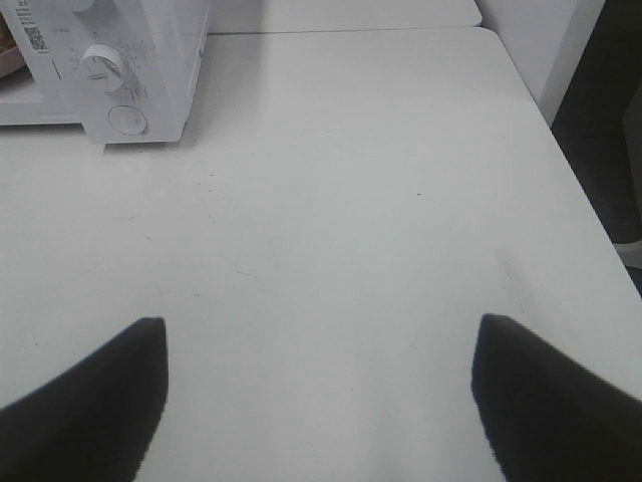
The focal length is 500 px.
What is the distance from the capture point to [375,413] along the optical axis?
13.89 inches

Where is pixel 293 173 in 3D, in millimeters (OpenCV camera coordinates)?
(-28, -49, 514)

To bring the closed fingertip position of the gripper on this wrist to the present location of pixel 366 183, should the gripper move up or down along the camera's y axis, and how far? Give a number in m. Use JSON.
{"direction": "up", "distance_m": 0.070}

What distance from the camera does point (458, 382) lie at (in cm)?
36.7

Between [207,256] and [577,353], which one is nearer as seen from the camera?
[577,353]

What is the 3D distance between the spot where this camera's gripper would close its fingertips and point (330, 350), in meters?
0.27

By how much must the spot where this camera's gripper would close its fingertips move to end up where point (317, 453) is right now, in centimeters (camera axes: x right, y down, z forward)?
(-0.2, 12.3, 21.6)

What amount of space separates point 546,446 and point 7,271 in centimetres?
46.6

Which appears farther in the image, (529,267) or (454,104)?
(454,104)

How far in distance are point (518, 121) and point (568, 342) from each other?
0.28 m

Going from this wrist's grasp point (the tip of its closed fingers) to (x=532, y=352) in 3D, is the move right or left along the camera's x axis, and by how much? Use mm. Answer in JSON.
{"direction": "right", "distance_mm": 40}

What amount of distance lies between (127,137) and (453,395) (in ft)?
1.28

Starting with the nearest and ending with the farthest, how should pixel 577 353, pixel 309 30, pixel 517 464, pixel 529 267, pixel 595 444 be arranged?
pixel 595 444, pixel 517 464, pixel 577 353, pixel 529 267, pixel 309 30

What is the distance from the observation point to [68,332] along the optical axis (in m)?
0.40

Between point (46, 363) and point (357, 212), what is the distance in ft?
0.94

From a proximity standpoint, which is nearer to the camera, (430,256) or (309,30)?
(430,256)

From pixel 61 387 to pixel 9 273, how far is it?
41.7 centimetres

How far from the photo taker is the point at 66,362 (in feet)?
1.25

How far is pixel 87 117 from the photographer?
0.49 metres

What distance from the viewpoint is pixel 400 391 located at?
363 millimetres

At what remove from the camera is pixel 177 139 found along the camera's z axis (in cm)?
51.9

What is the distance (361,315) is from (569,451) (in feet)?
1.06

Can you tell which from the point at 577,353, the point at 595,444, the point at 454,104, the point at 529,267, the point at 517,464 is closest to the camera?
the point at 595,444

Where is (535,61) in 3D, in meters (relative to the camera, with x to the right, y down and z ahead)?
(0.251, -0.187, 0.592)

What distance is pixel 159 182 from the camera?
0.51m

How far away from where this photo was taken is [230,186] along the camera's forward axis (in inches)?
19.77

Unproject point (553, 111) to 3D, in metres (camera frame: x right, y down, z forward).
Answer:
(0.275, -0.129, 0.598)
